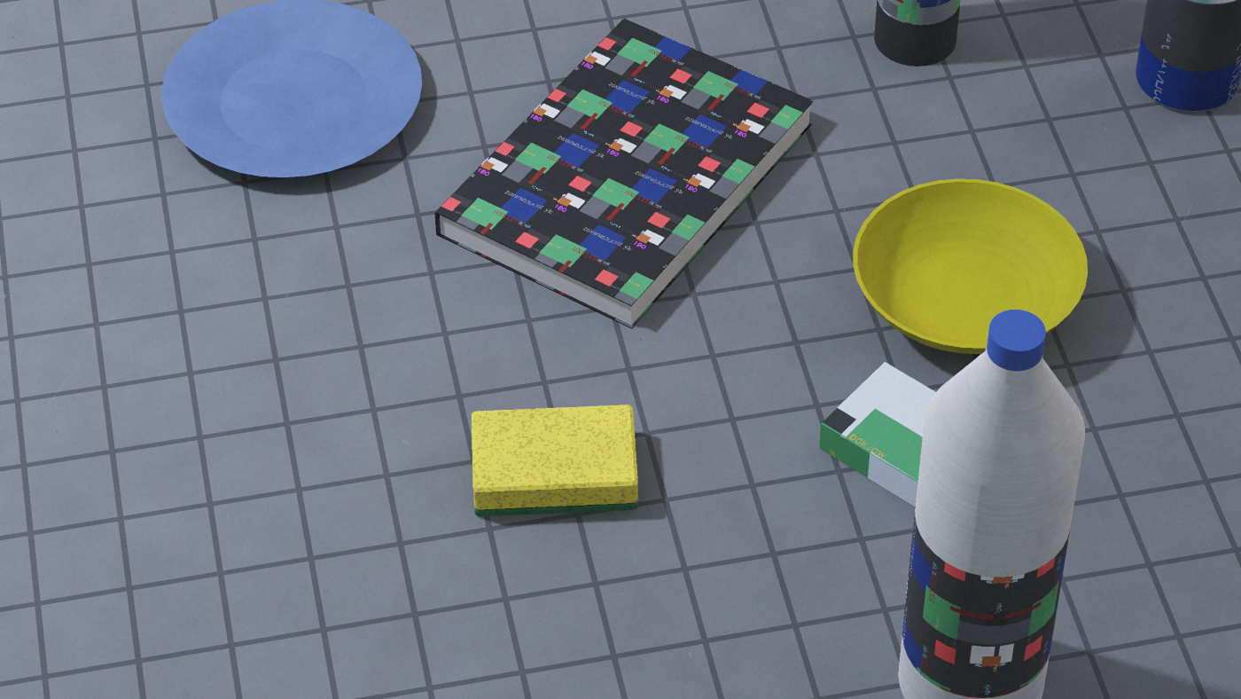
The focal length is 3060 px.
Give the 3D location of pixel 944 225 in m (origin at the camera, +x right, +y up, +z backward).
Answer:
(0.221, 0.084, -2.089)

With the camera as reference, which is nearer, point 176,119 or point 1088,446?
point 1088,446

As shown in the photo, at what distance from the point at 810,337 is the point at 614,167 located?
0.629 feet

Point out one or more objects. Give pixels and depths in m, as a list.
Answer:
- box [881, 430]: 1.950 m
- bowl [967, 261]: 2.079 m

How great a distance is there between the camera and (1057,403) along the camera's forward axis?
1.649m

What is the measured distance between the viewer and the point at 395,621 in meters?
1.883

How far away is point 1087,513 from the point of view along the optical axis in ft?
6.354

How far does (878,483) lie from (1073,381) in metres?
0.159

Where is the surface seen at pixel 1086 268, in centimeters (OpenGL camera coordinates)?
(30.9, 5.4, -202.9)

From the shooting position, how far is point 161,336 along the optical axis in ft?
6.702

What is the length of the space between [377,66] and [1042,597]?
0.714 metres

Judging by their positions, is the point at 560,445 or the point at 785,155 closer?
the point at 560,445

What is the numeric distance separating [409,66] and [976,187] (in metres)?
0.420

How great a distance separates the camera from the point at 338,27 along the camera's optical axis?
222.9 cm

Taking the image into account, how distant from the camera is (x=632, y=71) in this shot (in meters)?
2.180

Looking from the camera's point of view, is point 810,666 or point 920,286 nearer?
point 810,666

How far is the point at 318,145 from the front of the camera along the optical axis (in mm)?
2158

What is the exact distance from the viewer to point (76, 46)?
2235 mm
